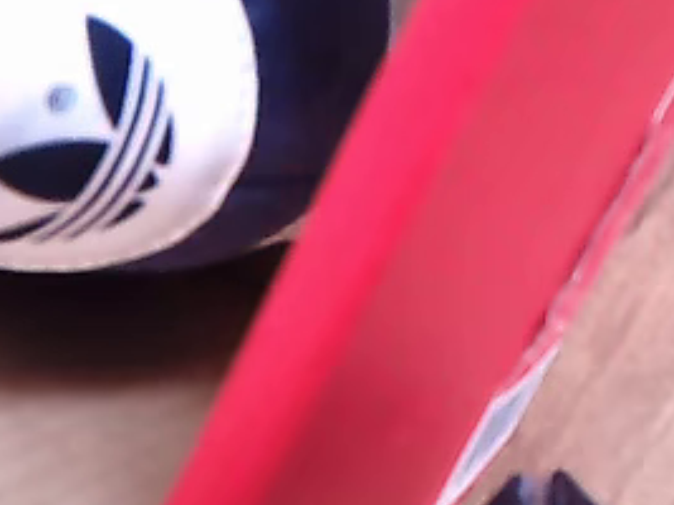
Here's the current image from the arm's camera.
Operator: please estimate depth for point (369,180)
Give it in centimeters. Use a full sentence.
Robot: From where the picture was taken, point (369,180) is about 6.7 centimeters away.
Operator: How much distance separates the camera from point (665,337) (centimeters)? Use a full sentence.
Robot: The camera sees point (665,337) at a depth of 17.4 centimeters.
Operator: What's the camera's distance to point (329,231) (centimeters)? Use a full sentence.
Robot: The camera is separated from point (329,231) by 6.8 centimeters.
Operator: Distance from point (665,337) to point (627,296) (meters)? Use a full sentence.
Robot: Point (627,296) and point (665,337) are 0.009 meters apart.
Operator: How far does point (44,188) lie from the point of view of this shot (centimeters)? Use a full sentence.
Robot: The distance from the camera to point (44,188) is 10.9 centimeters.
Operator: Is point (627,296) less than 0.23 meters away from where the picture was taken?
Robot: yes
